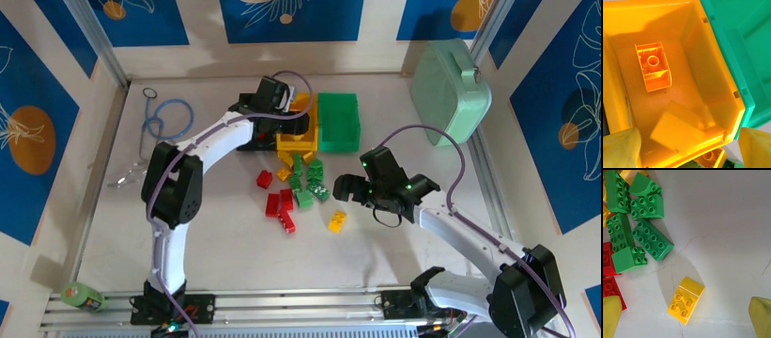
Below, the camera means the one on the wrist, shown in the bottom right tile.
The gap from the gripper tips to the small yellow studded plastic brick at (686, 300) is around 3.6 inches.
